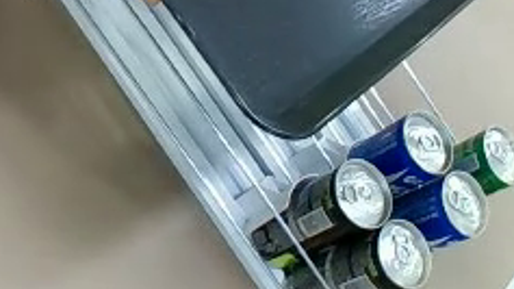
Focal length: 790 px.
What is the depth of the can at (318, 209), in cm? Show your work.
Real span ≈ 4.8 cm
Edges: (308, 179), (330, 243)
Span in the image = sqrt((330 - 308)^2 + (243 - 179)^2) = 68 px
Distance = focal length * real span / span in the image = 790 * 4.8 / 68 = 55.8 cm
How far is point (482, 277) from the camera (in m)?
0.76
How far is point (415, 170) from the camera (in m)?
0.56
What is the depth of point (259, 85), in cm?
45.0
